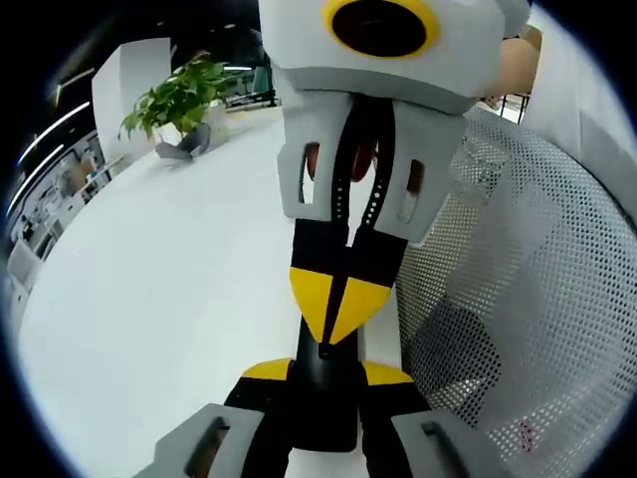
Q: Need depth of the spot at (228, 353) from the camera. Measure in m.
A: The spot at (228, 353) sits about 0.129 meters away.
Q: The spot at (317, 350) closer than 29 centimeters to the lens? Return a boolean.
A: true
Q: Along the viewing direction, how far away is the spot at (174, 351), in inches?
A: The spot at (174, 351) sits about 4.9 inches away.
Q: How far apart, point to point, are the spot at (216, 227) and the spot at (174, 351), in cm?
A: Approximately 15.3 centimeters.
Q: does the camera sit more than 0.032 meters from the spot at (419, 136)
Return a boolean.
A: true
